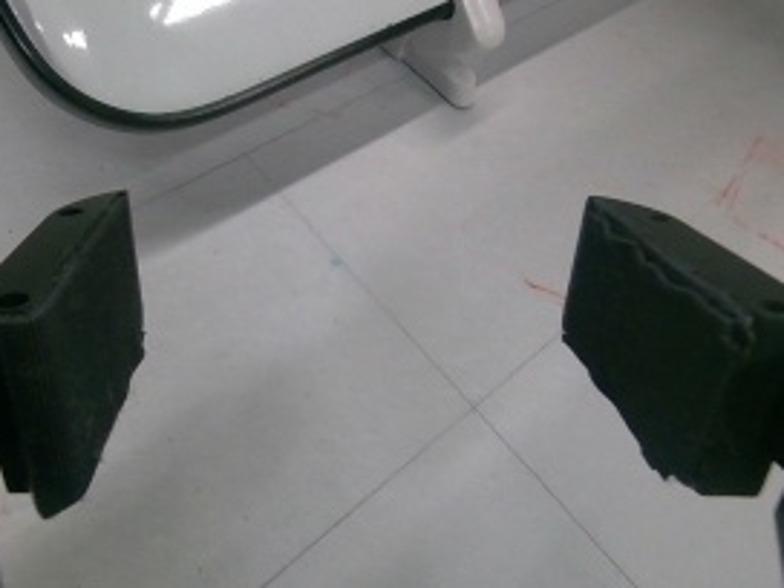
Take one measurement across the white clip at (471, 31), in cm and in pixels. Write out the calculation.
Real span ≈ 3.2 cm
Edge pixels: (426, 79), (498, 4)
Span in the image = √((498 - 426)² + (79 - 4)²) = 104 px
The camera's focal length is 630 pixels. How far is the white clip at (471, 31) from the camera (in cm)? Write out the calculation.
Depth = focal length · real span / span in the image = 630 · 3.2 / 104 = 19.4 cm
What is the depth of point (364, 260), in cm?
16.5
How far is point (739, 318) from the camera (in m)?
0.071
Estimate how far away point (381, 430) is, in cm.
14.2
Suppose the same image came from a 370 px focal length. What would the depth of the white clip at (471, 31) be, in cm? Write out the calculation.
Depth = focal length · real span / span in the image = 370 · 3.2 / 104 = 11.4 cm
